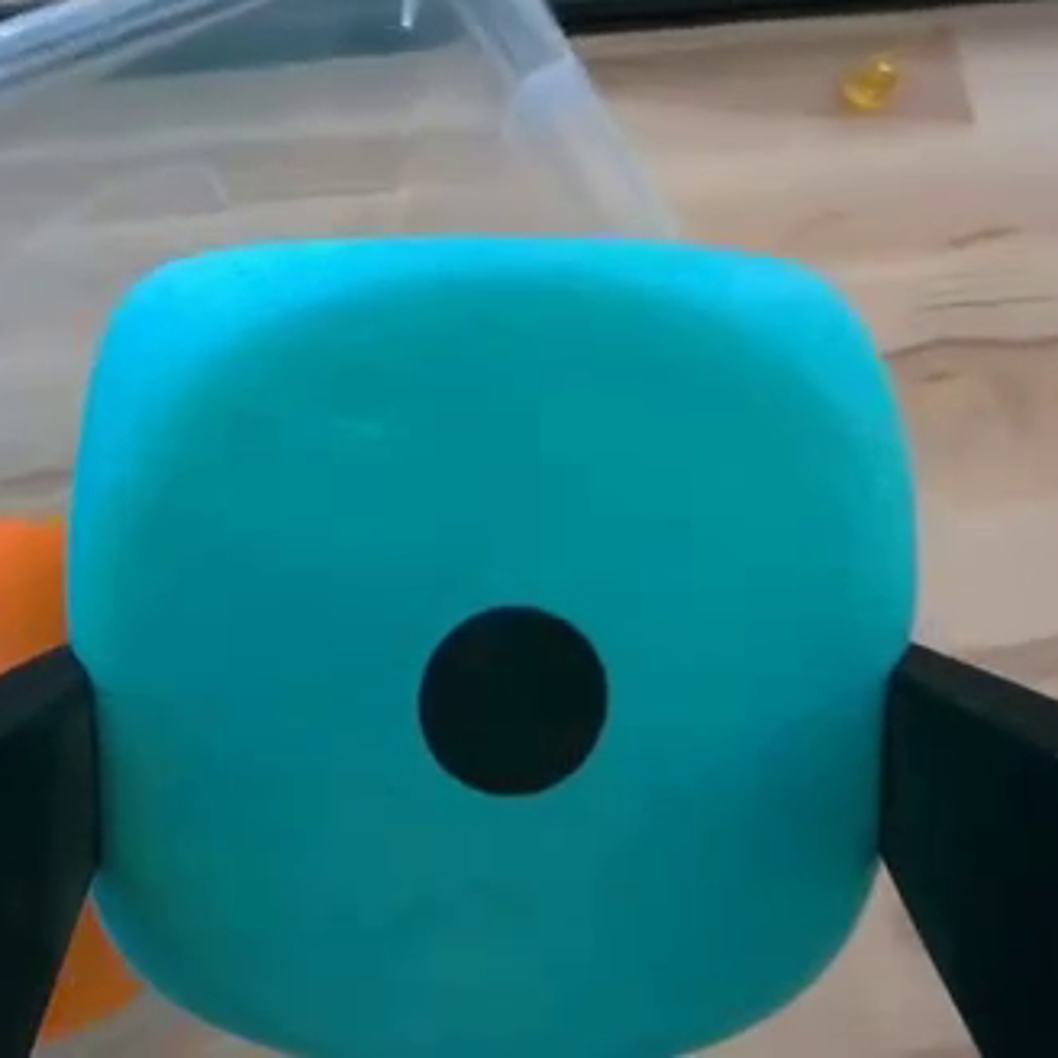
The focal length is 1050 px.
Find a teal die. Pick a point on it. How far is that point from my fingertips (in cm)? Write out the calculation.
Where the fingertips would meet: pixel (489, 669), depth: about 11.0 cm
Teal die: pixel (495, 514), depth: about 9.1 cm
Forward = object depth - fingertip depth = 9.1 - 11.0 = -1.9 cm
Right of the fingertips: about -0.1 cm
Down from the fingertips: about -1.7 cm
Total distance = sqrt(forward^2 + right^2 + down^2) = sqrt((-1.9)^2 + (-0.1)^2 + (-1.7)^2) = 2.6 cm
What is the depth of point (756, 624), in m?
0.093
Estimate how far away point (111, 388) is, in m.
0.095
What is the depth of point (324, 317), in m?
0.089
